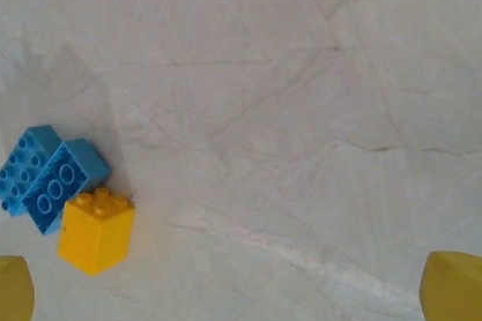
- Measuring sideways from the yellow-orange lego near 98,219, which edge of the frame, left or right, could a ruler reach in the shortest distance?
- left
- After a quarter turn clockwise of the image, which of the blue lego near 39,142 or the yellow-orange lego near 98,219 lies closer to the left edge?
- the yellow-orange lego
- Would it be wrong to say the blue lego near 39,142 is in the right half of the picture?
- yes
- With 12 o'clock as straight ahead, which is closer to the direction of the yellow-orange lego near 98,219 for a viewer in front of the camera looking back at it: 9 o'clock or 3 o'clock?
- 3 o'clock
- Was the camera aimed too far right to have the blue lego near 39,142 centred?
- yes
